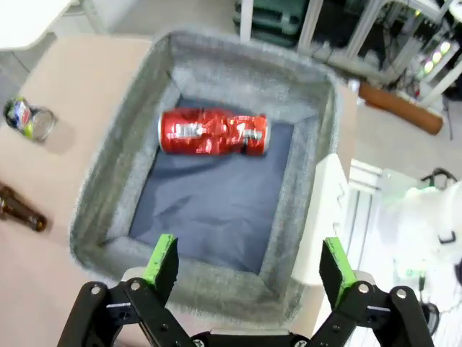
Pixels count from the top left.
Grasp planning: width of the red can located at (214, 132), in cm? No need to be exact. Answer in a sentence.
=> The physical width of the red can located at (214, 132) comes out to 6 centimeters.
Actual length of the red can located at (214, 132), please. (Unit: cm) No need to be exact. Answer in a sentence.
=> Measured along its longest side, the red can located at (214, 132) is about 13 centimeters.
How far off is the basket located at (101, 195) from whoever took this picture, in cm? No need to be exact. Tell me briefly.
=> The depth of the basket located at (101, 195) is 25 centimeters.
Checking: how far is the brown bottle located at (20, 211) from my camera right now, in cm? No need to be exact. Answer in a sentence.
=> Seen from the camera, the brown bottle located at (20, 211) lies at a depth of 27 centimeters.
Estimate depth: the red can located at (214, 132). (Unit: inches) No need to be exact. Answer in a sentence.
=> The red can located at (214, 132) is at a depth of 12 inches.
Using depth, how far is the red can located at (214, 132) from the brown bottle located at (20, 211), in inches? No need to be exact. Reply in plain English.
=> Straight-line distance, the red can located at (214, 132) to the brown bottle located at (20, 211): 11 inches.
